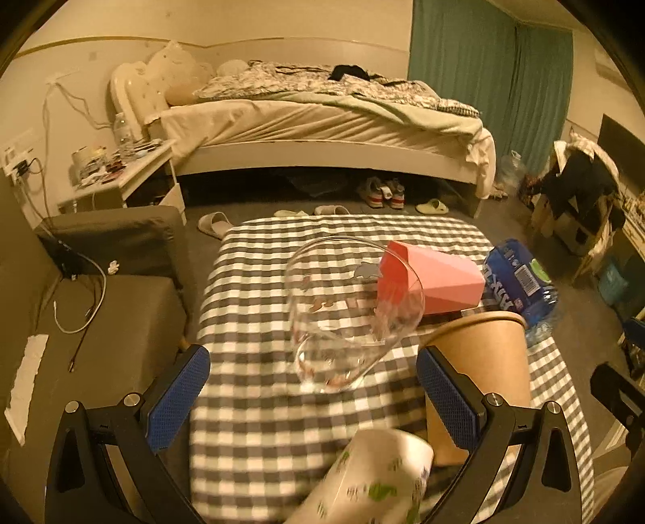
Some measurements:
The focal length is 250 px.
Distance between the white printed cup located at (371, 482) and the checked counter located at (258, 419) please
Reply in plain English.
The distance from the white printed cup located at (371, 482) to the checked counter located at (258, 419) is 95 mm.
Distance of the white printed cup located at (371, 482) from the lens? Reply in plain English.
Looking through the camera, the white printed cup located at (371, 482) is about 83 mm away.
Depth of pixel (190, 242) from the viewer? Reply in plain English.
The distance from the camera to pixel (190, 242) is 1073 mm.
Next, the distance between pixel (441, 110) and pixel (189, 279). Reply in plain English.
The distance of pixel (441, 110) from pixel (189, 279) is about 1400 mm.
What's the z-distance of the checked counter located at (258, 419) from the camera? Reply in plain English.
Relative to the camera, the checked counter located at (258, 419) sits at a depth of 152 mm.
How far are pixel (505, 346) and pixel (190, 242) from each other? Reply in plain English.
The direct distance between pixel (505, 346) and pixel (190, 242) works out to 1206 mm.
is pixel (505, 346) nearer to camera compared to pixel (356, 412)
yes
